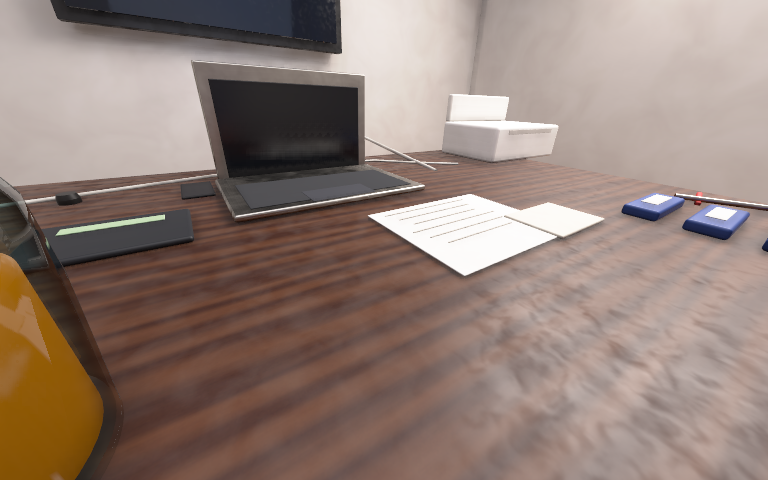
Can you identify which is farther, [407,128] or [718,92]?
[407,128]

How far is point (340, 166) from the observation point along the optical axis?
3.515 feet

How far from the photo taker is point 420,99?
9.781ft

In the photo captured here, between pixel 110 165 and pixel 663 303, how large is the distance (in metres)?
2.697

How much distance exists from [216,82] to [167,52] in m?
1.583

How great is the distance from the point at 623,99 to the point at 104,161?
12.238 feet

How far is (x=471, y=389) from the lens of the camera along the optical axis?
275 millimetres

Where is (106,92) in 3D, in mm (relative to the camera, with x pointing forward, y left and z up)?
(1727, 1692, 899)

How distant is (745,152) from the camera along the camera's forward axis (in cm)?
176.9

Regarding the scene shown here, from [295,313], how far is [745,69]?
9.429 ft

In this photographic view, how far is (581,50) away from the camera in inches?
92.23

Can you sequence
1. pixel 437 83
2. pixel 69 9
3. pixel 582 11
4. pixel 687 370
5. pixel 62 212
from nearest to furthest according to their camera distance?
pixel 687 370 → pixel 62 212 → pixel 69 9 → pixel 582 11 → pixel 437 83

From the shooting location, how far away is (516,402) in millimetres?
264

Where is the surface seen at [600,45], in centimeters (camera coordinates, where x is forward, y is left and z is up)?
(223.5, -170.9, 153.5)

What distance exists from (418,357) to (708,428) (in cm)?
25.6

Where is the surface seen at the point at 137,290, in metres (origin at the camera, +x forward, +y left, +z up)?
(0.399, 0.347, -0.071)

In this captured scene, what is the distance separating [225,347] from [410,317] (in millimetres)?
216

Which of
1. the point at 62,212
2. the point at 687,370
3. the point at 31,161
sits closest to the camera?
the point at 687,370

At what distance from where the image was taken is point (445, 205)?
29.40 inches

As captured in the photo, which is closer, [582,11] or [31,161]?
[31,161]

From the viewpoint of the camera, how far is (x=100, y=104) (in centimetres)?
173.2

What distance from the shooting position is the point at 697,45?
1832mm

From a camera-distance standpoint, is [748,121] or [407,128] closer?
[748,121]
